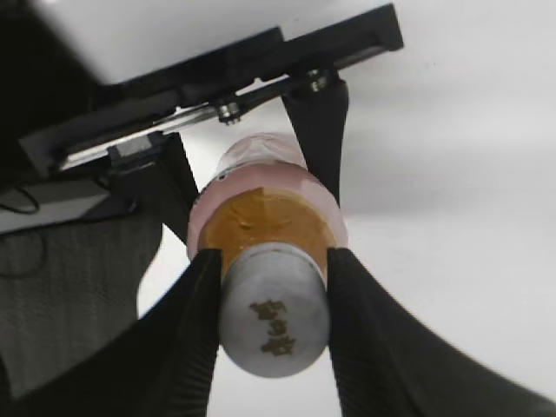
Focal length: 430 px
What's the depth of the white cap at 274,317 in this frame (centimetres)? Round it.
I'd estimate 11 cm.
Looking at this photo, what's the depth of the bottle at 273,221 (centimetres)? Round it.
14 cm, roughly.
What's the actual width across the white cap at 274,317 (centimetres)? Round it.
Something like 3 cm.
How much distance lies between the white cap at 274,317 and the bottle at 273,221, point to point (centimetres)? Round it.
roughly 4 cm
